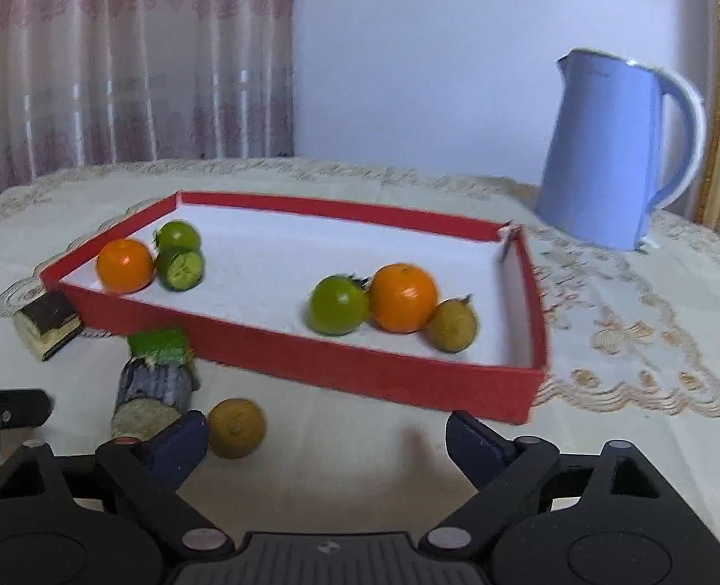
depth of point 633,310 292 millimeters, roughly.
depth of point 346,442 172 millimeters, roughly.
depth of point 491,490 68 millimeters, roughly.
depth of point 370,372 184 millimeters, roughly.
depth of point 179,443 99 millimeters, roughly.
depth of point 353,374 187 millimeters, roughly.
